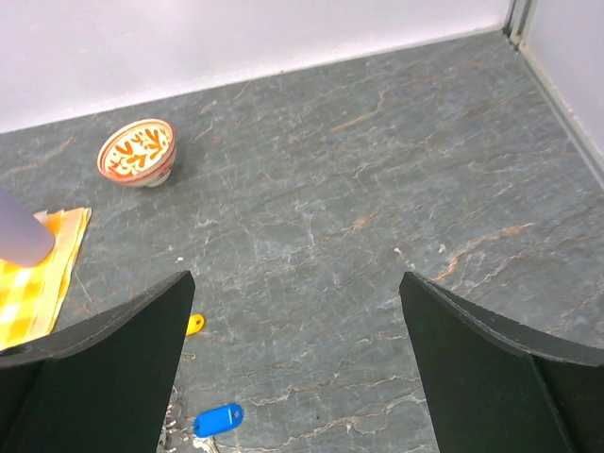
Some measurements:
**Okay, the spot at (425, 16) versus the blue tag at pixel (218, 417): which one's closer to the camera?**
the blue tag at pixel (218, 417)

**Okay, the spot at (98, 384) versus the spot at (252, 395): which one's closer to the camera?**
the spot at (98, 384)

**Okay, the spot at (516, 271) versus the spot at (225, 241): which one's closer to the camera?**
the spot at (516, 271)

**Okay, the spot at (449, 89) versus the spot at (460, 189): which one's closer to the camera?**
the spot at (460, 189)

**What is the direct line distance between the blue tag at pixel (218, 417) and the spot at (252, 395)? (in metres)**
0.037 metres

